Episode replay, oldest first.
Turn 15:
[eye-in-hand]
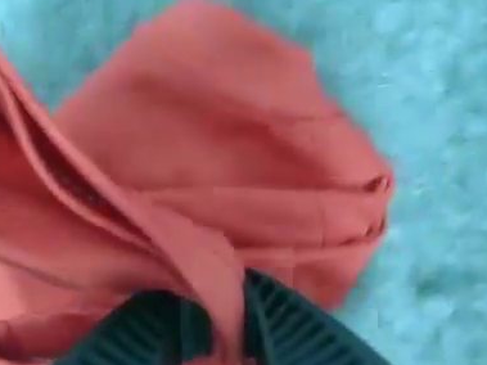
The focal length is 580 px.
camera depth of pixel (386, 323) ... 19.1cm
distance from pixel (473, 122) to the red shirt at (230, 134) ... 8.4cm
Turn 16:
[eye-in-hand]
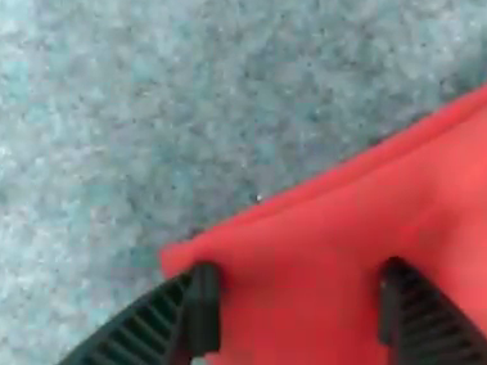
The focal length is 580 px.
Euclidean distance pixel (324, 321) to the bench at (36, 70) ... 8.1cm
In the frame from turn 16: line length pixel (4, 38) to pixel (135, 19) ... 2.8cm
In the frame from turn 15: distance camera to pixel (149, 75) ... 16.8cm
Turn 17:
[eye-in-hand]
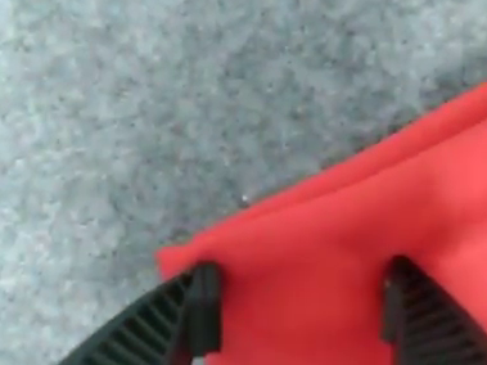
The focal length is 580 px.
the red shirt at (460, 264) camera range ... 11.8cm
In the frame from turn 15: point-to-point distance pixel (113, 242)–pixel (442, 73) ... 12.6cm
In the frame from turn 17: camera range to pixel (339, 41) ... 12.2cm
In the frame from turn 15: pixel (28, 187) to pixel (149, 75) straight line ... 5.8cm
